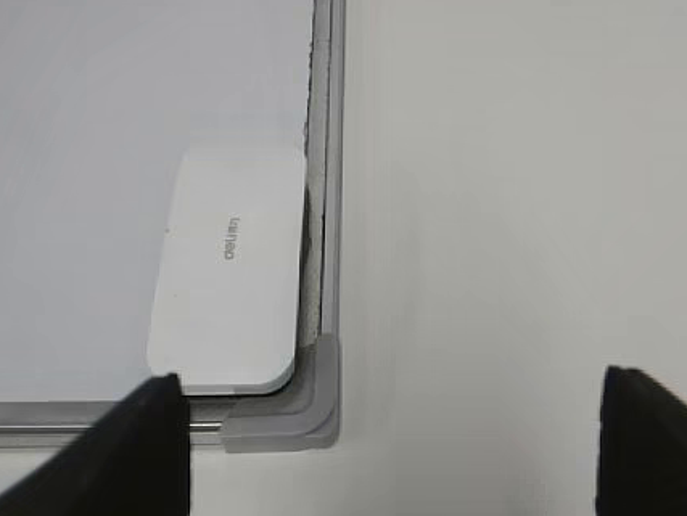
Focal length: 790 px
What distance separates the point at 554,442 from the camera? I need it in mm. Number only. 329
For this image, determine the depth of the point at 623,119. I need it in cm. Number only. 43.7
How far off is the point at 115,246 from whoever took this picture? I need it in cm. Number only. 39.1
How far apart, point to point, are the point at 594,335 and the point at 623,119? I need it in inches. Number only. 5.7
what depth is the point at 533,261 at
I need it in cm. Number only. 38.4
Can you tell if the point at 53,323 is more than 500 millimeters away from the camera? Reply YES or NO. NO
